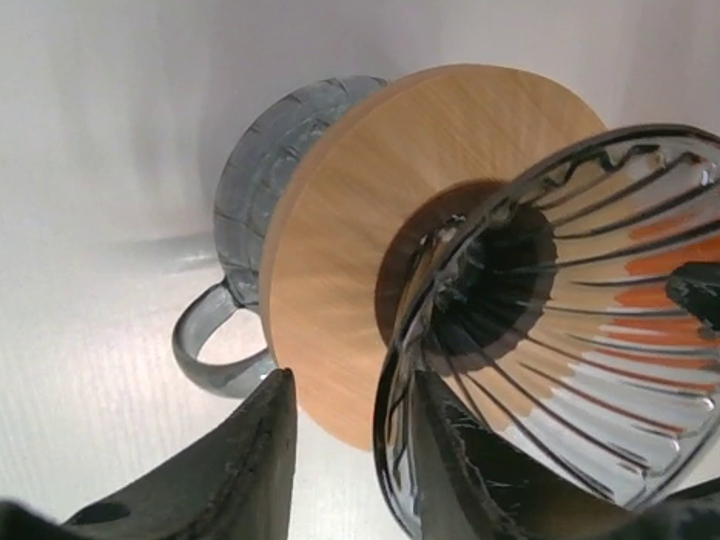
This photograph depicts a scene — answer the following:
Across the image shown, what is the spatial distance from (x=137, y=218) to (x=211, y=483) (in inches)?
7.55

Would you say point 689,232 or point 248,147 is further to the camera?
point 248,147

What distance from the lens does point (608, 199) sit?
0.543ft

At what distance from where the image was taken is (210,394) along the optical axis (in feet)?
0.969

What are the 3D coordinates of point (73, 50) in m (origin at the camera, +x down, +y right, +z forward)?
(-0.074, -0.098, 0.228)

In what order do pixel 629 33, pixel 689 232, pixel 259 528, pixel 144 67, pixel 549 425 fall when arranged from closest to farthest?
pixel 259 528, pixel 689 232, pixel 549 425, pixel 144 67, pixel 629 33

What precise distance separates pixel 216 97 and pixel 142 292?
0.082 meters

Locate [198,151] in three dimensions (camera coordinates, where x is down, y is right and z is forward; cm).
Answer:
(-4.5, -6.2, 25.6)

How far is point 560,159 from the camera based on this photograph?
129 mm

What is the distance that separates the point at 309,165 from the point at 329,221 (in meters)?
0.015

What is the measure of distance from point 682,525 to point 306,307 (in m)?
0.147

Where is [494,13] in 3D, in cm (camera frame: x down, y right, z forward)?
(-10.8, 5.6, 28.3)

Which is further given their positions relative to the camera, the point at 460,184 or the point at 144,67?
the point at 144,67

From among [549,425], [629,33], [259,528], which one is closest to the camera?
[259,528]

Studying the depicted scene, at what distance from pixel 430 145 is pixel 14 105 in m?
0.147

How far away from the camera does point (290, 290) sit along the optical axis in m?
0.174

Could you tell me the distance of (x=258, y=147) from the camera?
0.251 meters

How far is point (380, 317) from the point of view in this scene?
187 mm

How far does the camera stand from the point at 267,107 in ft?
0.854

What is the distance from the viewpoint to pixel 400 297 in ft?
0.612

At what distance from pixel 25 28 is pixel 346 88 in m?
0.114

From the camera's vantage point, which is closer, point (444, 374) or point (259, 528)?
point (259, 528)

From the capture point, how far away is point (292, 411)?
13.0 centimetres
